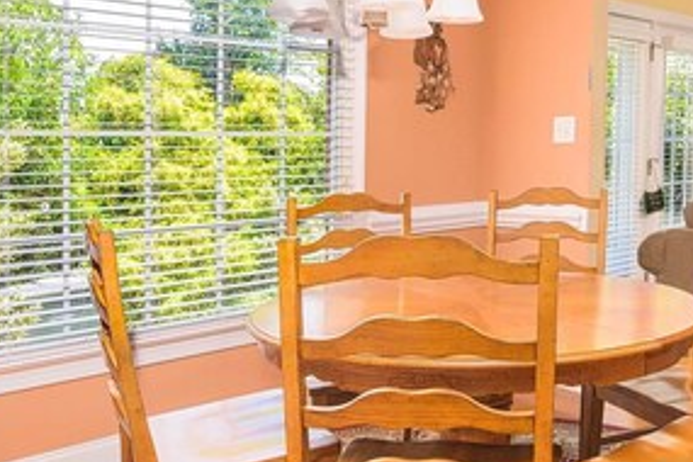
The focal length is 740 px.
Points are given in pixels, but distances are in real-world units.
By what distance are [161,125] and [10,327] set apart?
2.76 feet

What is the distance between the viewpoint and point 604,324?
1.63 meters

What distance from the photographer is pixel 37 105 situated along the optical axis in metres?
2.58

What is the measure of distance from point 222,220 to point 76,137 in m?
0.63

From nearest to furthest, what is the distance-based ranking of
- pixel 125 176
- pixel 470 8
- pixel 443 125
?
pixel 470 8
pixel 125 176
pixel 443 125

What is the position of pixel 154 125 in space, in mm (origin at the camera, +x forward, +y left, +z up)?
(2807, 696, 400)

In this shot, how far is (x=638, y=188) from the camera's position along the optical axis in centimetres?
505

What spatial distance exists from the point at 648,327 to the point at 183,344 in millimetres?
1865

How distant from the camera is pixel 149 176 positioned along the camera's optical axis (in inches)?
111

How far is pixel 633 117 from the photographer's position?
4972 mm

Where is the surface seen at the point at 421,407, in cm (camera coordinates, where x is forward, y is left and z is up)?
(132, -14, -30)

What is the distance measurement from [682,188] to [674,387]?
3.94 metres

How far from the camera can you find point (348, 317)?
5.71 feet

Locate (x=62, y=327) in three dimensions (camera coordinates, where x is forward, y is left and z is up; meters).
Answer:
(2.74, 0.97, -0.32)

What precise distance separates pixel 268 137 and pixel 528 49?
140cm

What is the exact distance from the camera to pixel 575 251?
11.1ft

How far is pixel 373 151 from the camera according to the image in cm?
340

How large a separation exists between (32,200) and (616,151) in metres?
3.72

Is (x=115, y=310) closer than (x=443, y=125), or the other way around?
(x=115, y=310)

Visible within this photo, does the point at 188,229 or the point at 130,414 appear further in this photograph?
the point at 188,229

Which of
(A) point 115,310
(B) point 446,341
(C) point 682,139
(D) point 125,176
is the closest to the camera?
(B) point 446,341

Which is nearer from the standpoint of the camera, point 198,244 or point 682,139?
point 198,244

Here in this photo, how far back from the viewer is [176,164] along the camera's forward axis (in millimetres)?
2873
